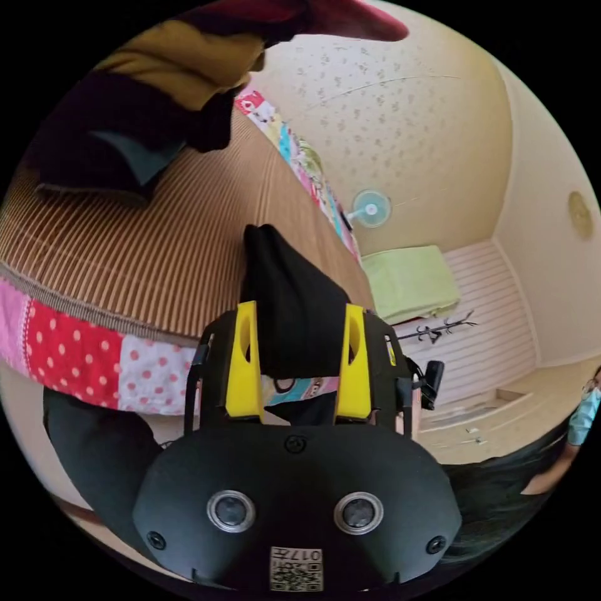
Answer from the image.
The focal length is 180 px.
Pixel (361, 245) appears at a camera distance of 2190 mm.
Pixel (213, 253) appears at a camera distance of 218 mm.
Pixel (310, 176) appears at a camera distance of 922 mm.
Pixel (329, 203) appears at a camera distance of 1142 mm.
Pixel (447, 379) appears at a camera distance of 1795 mm.
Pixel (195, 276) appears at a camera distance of 187 mm.
